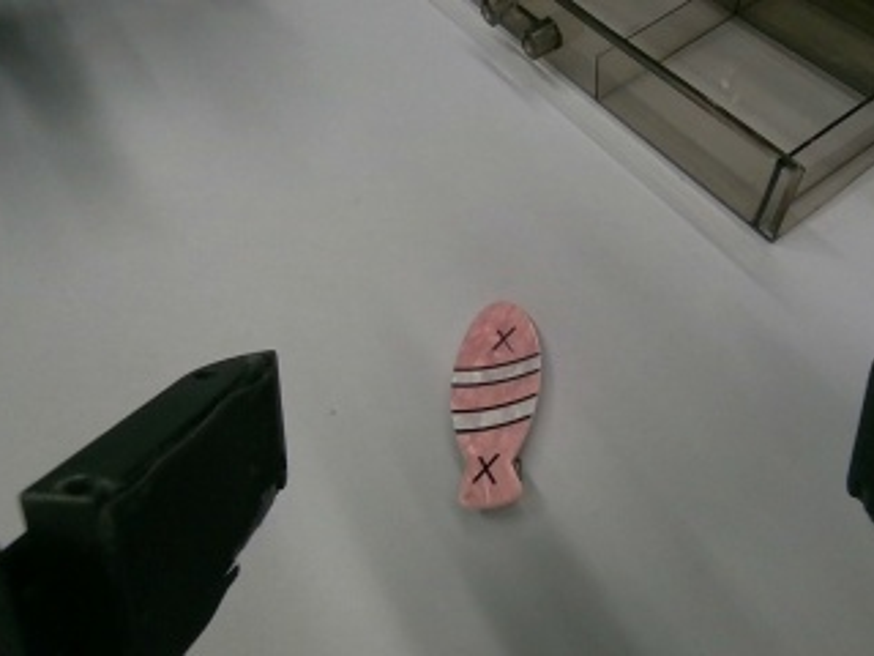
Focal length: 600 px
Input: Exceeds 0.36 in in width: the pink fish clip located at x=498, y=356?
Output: yes
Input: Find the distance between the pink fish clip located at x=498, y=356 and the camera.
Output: around 6.2 in
